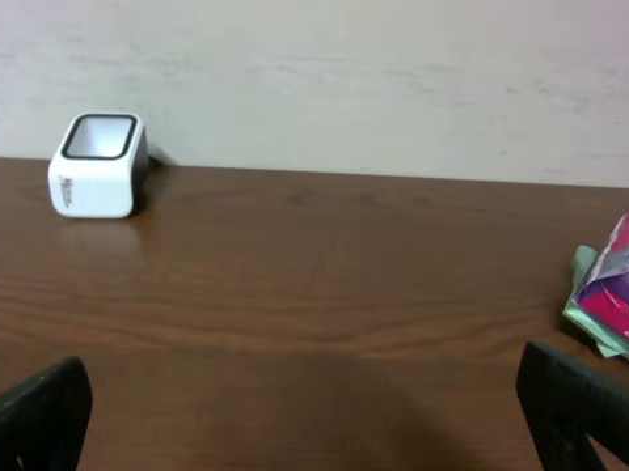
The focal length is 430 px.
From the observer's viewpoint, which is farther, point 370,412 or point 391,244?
point 391,244

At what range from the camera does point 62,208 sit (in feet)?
1.434

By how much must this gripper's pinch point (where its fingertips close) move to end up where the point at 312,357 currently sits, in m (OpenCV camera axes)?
(0.003, 0.057, 0.224)

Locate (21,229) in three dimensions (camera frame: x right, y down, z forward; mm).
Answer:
(-310, -6, 431)

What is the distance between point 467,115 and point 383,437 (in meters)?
0.442

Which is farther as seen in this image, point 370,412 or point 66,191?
point 66,191

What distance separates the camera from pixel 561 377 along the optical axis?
0.083 m

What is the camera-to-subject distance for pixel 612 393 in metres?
0.072

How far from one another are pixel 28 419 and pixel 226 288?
0.310 meters

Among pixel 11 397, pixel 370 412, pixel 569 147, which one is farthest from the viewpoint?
pixel 569 147

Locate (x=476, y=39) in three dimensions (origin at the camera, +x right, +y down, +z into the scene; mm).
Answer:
(195, -236, 519)

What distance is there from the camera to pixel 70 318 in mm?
330

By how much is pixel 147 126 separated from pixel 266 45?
190 mm

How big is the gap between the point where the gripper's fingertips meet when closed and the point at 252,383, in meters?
0.213

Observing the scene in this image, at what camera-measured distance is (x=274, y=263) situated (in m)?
0.417

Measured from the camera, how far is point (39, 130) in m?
0.549

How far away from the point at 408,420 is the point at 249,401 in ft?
0.343

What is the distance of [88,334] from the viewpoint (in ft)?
1.046

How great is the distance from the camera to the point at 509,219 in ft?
1.751

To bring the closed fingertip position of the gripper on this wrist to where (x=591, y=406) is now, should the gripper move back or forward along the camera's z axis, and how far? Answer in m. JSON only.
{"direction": "back", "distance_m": 0.020}

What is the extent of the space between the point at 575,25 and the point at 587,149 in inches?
6.75

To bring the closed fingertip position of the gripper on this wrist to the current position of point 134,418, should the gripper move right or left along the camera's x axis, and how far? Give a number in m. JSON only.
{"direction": "left", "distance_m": 0.109}

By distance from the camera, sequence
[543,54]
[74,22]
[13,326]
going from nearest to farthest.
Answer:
[13,326], [74,22], [543,54]

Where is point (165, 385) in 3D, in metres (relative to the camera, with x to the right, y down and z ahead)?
(-0.102, 0.103, 0.286)

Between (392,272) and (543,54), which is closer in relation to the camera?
(392,272)

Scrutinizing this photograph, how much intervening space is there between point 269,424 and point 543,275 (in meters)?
0.317

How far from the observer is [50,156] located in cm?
56.8
